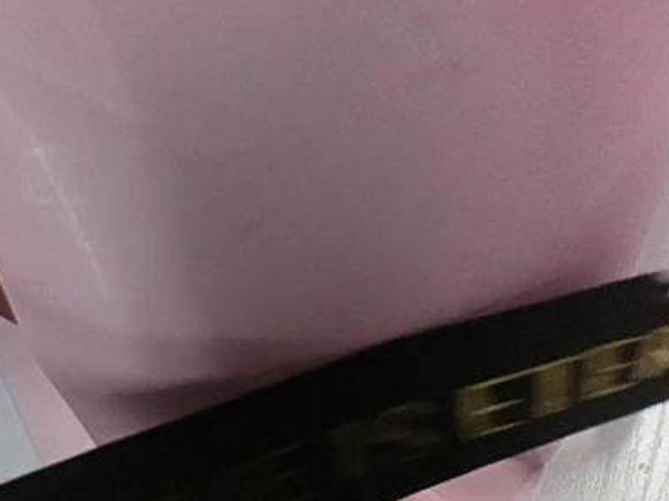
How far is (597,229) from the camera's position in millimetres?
128

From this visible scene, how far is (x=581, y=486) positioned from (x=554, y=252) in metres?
0.072

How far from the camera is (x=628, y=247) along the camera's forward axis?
0.127 metres

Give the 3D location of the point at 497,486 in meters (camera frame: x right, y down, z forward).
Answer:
(0.050, 0.069, 0.163)

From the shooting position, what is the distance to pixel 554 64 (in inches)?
4.83

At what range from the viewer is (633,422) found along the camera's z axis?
0.461 ft

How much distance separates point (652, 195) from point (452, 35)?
58 millimetres

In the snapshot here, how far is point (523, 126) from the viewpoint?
0.417ft

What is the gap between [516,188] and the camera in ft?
0.430

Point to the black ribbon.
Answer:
(468, 415)

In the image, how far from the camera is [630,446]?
142 mm

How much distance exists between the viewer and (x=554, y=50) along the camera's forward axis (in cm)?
12.2

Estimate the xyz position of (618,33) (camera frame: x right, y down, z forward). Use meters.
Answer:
(0.063, -0.048, 0.117)
